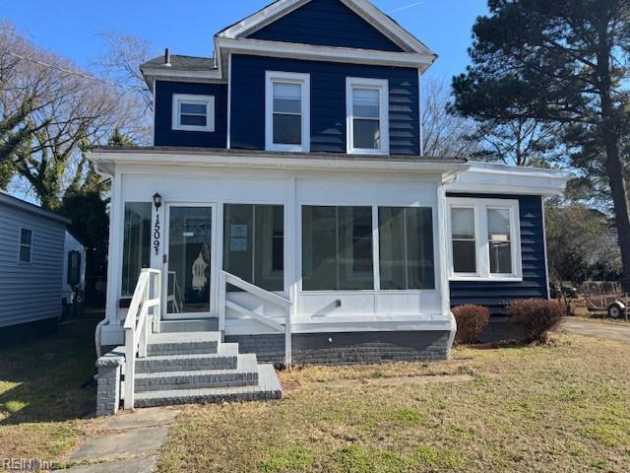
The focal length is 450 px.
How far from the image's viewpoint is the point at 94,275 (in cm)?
2147

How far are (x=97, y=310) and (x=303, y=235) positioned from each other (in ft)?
52.8

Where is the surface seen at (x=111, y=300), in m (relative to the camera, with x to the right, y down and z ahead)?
(-3.17, 0.99, 6.98)

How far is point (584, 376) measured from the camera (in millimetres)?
6570

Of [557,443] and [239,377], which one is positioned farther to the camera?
[239,377]

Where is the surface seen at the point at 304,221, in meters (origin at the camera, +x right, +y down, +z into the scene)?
(-0.18, -0.27, 7.82)

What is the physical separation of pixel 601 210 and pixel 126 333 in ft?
94.5

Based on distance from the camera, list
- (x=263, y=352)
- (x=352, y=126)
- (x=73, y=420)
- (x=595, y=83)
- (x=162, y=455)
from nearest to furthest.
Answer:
(x=162, y=455) → (x=73, y=420) → (x=263, y=352) → (x=352, y=126) → (x=595, y=83)

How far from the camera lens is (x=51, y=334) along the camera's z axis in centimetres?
1254

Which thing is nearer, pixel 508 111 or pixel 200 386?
pixel 200 386

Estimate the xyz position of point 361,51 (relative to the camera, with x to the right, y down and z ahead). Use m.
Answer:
(0.96, -3.80, 9.21)

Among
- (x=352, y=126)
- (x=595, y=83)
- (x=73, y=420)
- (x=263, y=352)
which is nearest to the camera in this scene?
(x=73, y=420)

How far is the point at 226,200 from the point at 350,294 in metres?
2.68

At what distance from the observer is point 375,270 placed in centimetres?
797

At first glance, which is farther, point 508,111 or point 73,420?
point 508,111

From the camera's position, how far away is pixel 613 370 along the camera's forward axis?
7070mm

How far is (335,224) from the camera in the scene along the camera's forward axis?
791 cm

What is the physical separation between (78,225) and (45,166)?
20.5ft

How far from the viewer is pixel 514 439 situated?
4.20 meters

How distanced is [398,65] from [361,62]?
0.80m

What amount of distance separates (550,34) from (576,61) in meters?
1.51

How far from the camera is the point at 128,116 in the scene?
25109 mm

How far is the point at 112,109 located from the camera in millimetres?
24422
